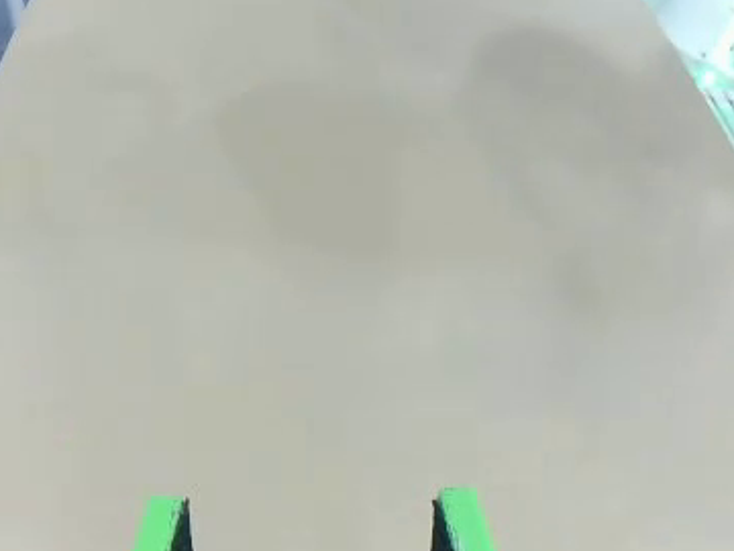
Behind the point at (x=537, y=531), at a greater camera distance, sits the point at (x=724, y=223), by 6.1 in.
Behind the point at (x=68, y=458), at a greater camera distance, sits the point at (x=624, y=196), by 6.4 in.
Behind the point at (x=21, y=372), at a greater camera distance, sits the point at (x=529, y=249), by 3.6 in.
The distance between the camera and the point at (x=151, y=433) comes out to 14.2 in.
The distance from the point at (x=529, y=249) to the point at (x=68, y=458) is 11.9 in.
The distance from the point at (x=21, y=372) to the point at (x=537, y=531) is 11.3 in.
